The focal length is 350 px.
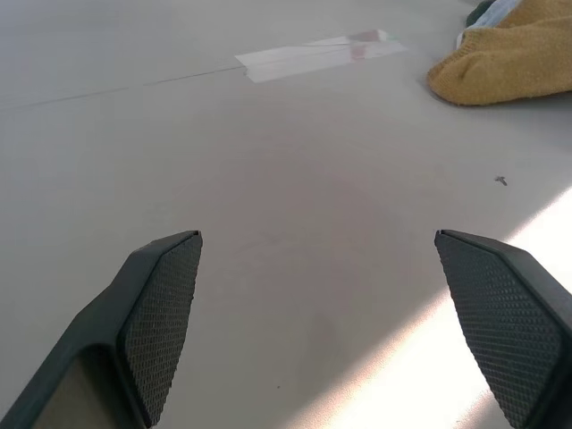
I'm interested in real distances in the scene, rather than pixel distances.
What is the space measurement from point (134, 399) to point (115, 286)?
0.021 metres

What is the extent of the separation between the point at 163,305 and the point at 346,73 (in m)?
0.309

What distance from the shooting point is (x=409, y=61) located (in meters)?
0.355

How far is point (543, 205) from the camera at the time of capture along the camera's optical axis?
0.212m

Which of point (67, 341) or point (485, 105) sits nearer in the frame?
point (67, 341)

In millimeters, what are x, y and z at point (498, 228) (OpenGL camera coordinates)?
(119, -6, -198)

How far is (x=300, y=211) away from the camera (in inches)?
7.89

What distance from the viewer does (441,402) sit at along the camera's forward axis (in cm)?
13.4

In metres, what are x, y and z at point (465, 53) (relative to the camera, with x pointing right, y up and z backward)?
(0.161, 0.148, -0.315)

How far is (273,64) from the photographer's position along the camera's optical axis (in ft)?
1.101

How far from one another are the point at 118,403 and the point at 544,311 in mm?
75

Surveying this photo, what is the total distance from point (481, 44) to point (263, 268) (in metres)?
0.300

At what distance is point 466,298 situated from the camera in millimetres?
88

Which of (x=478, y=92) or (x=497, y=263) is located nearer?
(x=497, y=263)

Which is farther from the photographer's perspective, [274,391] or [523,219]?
[523,219]

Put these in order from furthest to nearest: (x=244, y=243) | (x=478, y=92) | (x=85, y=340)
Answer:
1. (x=478, y=92)
2. (x=244, y=243)
3. (x=85, y=340)

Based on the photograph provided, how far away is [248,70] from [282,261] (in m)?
0.221

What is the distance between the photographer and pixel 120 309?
6.2cm

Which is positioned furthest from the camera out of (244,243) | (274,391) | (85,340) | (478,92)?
(478,92)

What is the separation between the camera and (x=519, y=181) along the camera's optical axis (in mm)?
226

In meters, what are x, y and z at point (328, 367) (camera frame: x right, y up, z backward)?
(0.017, -0.061, -0.142)

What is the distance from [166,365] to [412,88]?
31.3 centimetres

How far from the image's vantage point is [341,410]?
0.131 m
